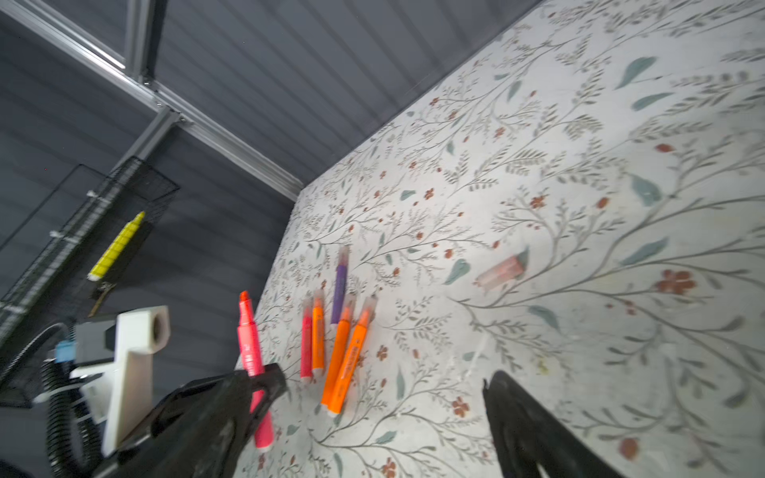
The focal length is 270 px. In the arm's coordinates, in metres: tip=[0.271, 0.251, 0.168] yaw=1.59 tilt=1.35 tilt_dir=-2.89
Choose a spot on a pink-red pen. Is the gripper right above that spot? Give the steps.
Pink-red pen: at (248, 329)
Where the gripper would land: (546, 448)
Gap right in the picture ~ -0.146 m
Gap up in the picture ~ 0.073 m
Picture right, in the arm's axes = (cos(yaw), sin(yaw)) = (cos(1.59), sin(1.59)) = (-0.019, 1.000)
Picture up, in the arm's axes = (-sin(yaw), cos(yaw)) = (-1.000, -0.019)
Move = gap right * picture right + gap up * picture up = -0.146 * (-0.019, 1.000) + 0.073 * (-1.000, -0.019) = (-0.070, -0.147) m
Goal = tip + move = (0.271, 0.251) + (-0.070, -0.147) = (0.201, 0.104) m
Distance to move = sqrt((-0.070)**2 + (-0.147)**2) = 0.163 m
Lined up (within 0.02 m)? 0.163 >= 0.02, so no
